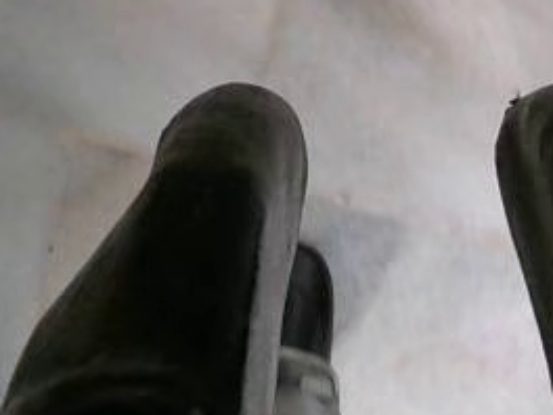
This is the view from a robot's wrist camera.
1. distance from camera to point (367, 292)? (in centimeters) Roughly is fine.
Roughly 65 centimeters
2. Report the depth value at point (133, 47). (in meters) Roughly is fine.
Roughly 0.65 meters
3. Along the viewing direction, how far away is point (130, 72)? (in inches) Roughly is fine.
Roughly 26 inches
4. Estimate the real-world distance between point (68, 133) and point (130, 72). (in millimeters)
Roughly 65 millimeters
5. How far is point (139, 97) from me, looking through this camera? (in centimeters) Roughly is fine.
Roughly 65 centimeters
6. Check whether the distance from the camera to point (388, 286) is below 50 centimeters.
No
